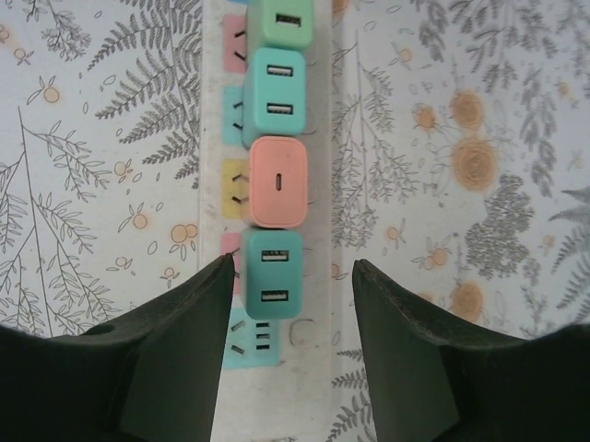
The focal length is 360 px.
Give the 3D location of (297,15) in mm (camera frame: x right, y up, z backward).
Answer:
(0, 96, -169)

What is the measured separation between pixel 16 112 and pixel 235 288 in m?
0.16

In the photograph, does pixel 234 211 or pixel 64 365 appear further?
pixel 234 211

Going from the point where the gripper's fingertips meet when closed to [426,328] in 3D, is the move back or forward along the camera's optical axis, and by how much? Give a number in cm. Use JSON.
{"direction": "back", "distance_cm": 7.3}

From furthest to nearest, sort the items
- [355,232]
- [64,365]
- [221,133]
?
[355,232]
[221,133]
[64,365]

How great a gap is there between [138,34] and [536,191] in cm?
31.7

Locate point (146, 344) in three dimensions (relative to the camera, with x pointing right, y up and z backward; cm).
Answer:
(-2.7, -2.2, -6.3)

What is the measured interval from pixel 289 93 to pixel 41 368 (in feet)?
0.49

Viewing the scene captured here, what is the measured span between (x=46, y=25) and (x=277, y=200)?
17.9cm

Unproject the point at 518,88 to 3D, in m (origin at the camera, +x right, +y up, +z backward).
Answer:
(0.181, 0.107, -0.292)

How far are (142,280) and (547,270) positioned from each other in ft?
1.01

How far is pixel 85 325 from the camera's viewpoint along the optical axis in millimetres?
212

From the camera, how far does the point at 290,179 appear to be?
6.69 inches

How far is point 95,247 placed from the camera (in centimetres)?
21.5

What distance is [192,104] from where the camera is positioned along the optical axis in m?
0.23

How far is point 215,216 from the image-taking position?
0.20 metres

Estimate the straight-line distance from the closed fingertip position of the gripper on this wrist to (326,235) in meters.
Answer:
0.07

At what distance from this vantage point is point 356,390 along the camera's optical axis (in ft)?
0.83

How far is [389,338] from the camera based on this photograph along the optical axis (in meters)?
0.09

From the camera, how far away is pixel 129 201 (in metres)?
0.22

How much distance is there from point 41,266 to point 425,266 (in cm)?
25.0

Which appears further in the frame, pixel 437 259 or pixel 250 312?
pixel 437 259

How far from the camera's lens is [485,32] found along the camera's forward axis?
0.938 ft

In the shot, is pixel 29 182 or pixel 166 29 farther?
pixel 166 29

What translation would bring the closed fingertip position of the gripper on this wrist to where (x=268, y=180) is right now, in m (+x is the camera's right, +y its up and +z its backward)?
(-0.011, 0.037, -0.018)

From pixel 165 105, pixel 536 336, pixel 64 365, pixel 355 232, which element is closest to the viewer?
pixel 64 365

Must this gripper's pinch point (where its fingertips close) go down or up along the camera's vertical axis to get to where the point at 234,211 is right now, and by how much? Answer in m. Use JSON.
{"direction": "up", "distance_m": 0.024}
